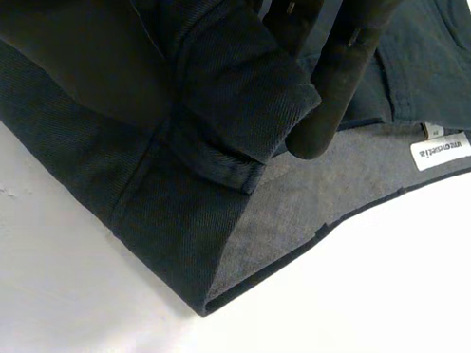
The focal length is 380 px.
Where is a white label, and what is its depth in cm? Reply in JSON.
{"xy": [442, 153], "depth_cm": 25.1}
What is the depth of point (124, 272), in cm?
12.8
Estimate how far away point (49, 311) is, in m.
0.114
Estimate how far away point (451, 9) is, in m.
0.304
